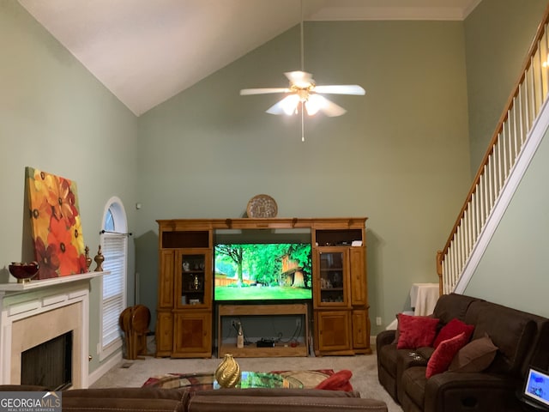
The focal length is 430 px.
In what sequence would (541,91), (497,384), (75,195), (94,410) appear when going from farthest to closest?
(75,195) > (541,91) > (497,384) > (94,410)

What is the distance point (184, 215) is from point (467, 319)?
4.29 meters

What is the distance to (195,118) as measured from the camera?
270 inches

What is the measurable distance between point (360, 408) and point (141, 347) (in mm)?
4909

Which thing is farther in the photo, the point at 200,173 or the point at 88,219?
the point at 200,173

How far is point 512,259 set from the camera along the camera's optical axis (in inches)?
159

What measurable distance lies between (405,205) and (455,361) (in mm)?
3726

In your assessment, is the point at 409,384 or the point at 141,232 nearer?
the point at 409,384

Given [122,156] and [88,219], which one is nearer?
[88,219]

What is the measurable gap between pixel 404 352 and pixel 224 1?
172 inches

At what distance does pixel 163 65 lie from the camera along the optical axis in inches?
225

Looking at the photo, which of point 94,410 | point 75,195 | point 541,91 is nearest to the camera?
point 94,410

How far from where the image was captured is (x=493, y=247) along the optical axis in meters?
4.36

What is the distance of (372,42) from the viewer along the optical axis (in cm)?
703

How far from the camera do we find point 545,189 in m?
3.59

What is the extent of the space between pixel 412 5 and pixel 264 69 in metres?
2.58

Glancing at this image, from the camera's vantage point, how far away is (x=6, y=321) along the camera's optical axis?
3230 millimetres

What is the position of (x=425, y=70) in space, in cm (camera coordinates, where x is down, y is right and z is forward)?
(-220, 247, 704)

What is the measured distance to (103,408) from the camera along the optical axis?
184cm

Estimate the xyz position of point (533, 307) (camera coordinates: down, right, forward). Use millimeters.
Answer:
(870, 2222, 3693)

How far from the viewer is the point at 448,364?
343 cm

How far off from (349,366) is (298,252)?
1.68 meters

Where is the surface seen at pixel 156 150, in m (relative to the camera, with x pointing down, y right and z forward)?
(-0.87, -1.86, 6.80)
